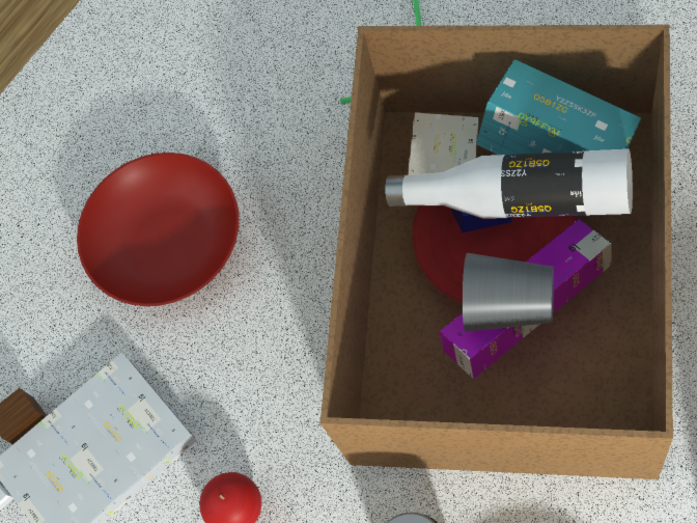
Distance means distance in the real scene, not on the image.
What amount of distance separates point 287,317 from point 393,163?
8.04 inches

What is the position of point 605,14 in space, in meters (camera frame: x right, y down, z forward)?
(0.287, -0.276, 1.374)

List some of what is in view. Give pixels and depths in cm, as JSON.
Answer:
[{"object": "box", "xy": [550, 117], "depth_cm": 118.4}]

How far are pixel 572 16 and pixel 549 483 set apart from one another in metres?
0.527

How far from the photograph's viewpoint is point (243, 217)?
1.352 metres

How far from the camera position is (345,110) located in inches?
54.37

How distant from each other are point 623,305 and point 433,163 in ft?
0.791

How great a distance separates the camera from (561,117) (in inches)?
46.67

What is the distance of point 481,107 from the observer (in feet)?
4.394

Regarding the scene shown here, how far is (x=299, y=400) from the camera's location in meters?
1.266

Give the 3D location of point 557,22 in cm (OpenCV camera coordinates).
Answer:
(23.4, -26.8, 138.0)

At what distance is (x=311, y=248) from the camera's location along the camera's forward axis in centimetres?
132.6

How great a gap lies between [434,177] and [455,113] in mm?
195

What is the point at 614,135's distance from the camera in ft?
3.870

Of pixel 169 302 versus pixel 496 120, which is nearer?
pixel 496 120

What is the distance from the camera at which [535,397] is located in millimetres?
1225

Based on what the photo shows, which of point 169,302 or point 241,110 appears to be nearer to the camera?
point 169,302
